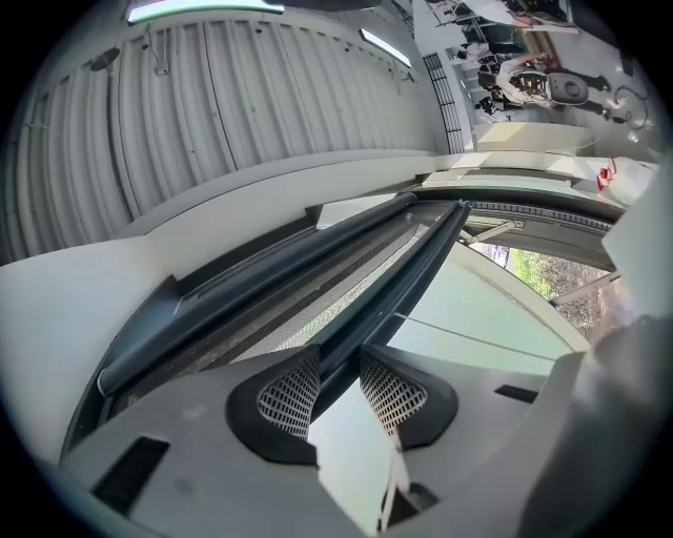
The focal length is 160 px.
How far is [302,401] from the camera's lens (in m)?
0.08

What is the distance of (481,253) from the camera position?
35.2 centimetres

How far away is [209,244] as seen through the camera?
701 millimetres

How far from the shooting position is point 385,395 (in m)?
0.08

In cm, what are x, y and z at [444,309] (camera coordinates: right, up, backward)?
(22.2, -8.7, -29.4)

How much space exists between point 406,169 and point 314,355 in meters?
2.13

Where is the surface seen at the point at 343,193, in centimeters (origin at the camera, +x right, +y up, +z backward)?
(3.4, 58.1, -116.9)

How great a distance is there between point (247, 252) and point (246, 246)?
37mm

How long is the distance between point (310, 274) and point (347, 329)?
5.46 inches

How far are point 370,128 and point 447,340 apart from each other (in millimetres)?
2202

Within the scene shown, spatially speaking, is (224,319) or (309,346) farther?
(224,319)

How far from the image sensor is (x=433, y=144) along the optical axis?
2517 millimetres

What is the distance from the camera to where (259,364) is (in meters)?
0.07

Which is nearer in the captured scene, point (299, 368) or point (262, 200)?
point (299, 368)

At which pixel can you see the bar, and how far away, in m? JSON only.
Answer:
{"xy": [411, 267], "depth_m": 0.153}

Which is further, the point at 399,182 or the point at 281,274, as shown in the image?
the point at 399,182

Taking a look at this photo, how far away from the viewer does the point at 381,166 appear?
1.36 metres

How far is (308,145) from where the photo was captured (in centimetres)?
117.4
